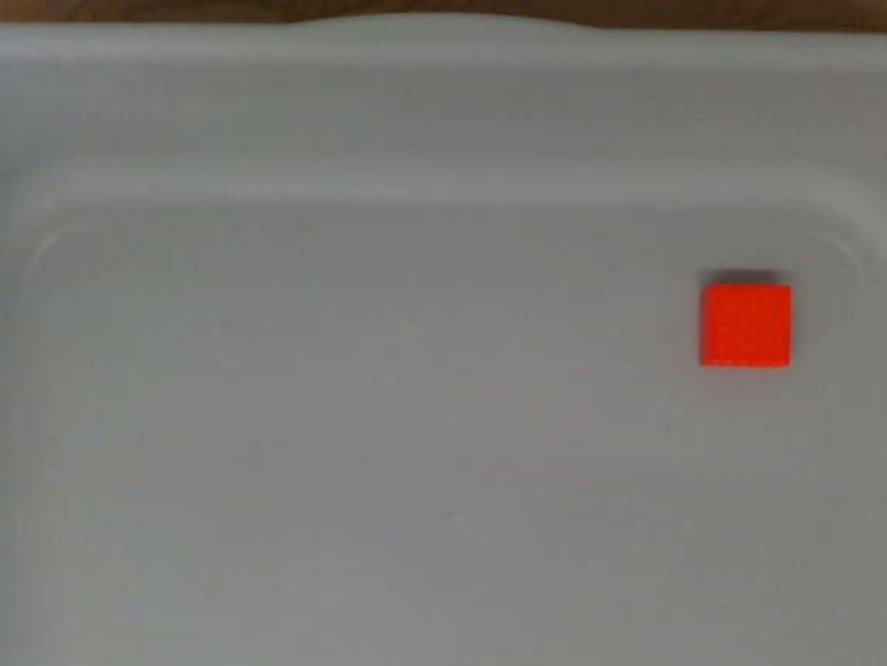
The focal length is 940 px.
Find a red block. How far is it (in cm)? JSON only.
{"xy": [745, 316], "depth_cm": 51.7}
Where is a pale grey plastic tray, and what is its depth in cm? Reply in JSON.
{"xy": [366, 418], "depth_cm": 52.7}
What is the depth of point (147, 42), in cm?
40.8
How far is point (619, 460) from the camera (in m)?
0.531
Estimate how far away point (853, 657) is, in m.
0.528
